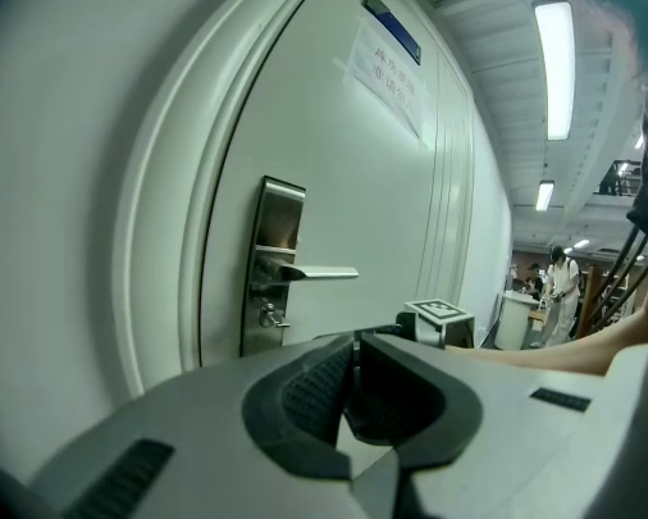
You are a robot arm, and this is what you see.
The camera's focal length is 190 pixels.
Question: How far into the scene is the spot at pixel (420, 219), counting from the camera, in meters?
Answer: 0.524 m

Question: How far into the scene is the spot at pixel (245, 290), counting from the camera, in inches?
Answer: 10.9 in

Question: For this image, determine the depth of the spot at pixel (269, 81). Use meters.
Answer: 0.231 m

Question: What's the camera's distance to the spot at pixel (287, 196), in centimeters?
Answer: 28.4 cm

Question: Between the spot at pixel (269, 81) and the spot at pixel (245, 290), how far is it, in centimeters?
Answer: 32.1 cm

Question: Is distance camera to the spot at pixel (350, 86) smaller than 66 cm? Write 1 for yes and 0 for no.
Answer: 1

